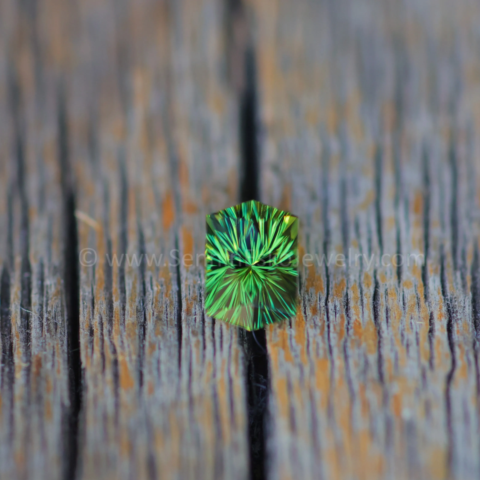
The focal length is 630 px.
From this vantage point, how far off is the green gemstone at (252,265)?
Approx. 4.9 cm.
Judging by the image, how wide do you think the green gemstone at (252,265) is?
Approx. 0.7 cm.
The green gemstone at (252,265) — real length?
Approx. 1.0 cm.
